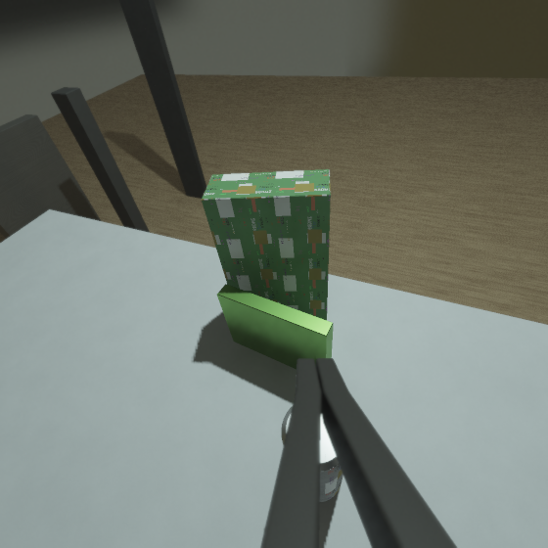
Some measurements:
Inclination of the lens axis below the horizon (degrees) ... 46
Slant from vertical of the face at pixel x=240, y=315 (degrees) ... 0
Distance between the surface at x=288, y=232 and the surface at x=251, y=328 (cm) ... 13.1
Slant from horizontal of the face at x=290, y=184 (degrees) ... 0
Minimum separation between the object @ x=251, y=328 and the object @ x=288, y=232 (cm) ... 2.0
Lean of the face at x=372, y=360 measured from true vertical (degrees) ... 90
